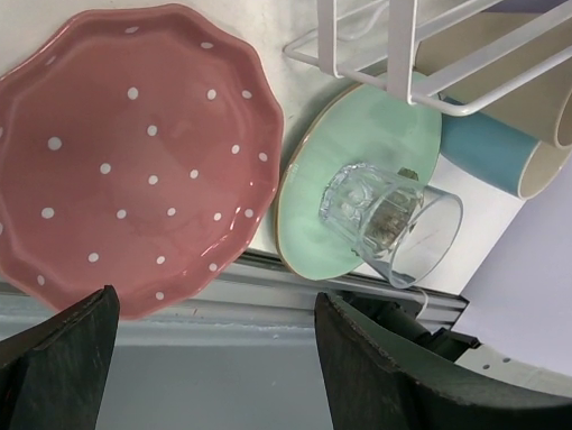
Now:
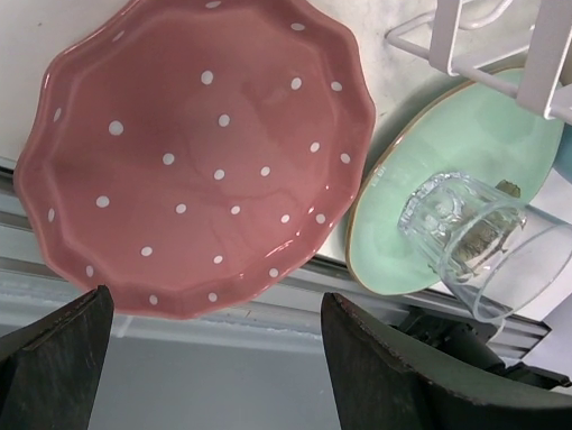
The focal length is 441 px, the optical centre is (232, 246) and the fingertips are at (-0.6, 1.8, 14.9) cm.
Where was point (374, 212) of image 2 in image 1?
[295, 206]
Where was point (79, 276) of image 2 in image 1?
[32, 286]
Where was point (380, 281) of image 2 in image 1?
[311, 269]
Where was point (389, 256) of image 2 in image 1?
[315, 245]
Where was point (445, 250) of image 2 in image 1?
[359, 231]
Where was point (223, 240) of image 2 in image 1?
[163, 241]
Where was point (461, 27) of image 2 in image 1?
[340, 38]
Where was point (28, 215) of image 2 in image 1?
out of view
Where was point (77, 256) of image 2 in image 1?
[28, 266]
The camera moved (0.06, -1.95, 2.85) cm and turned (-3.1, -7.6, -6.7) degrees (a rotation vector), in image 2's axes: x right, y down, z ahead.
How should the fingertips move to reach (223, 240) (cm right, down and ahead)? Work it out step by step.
In image 1: (163, 241)
Lens distortion: small
With the camera's turn undone = (163, 241) rotated by (3.1, 7.6, 6.7) degrees = (224, 213)
Shift in y = 213 - 240 = -27 px
Pixels from centre = 213 - 246 = -33 px
Depth = (focal length * move down - pixels from centre * move ahead) / shift = (441 * (-1.95) - (-33) * 2.85) / (-27) = (-859.95 - (-94.05)) / (-27) = -765.9 / (-27) = 28.4 cm
Right of the camera = (x - centre x) * depth / focal length = (223 - 232) * 28.4 / 441 = -0.6 cm
Down from the camera = (y - centre y) * depth / focal length = (240 - 246) * 28.4 / 441 = -0.4 cm
Offset = (right, down, depth) - fingertips = (-0.6, -0.4, 28.4) - (-0.6, 1.8, 14.9) = (0.0, -2.2, 13.5) cm
Between the fingers? no
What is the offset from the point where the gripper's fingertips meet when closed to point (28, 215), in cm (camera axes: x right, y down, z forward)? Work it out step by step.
In image 1: out of view, so can't triangulate
Depth by eye: about 20.2 cm
Right of the camera = (x - centre x) * depth / focal length = (28 - 232) * 20.2 / 441 = -9.3 cm
Down from the camera = (y - centre y) * depth / focal length = (215 - 246) * 20.2 / 441 = -1.4 cm
Offset = (right, down, depth) - fingertips = (-9.3, -1.4, 20.2) - (-0.6, 1.8, 14.9) = (-8.7, -3.2, 5.3) cm
Between the fingers? no
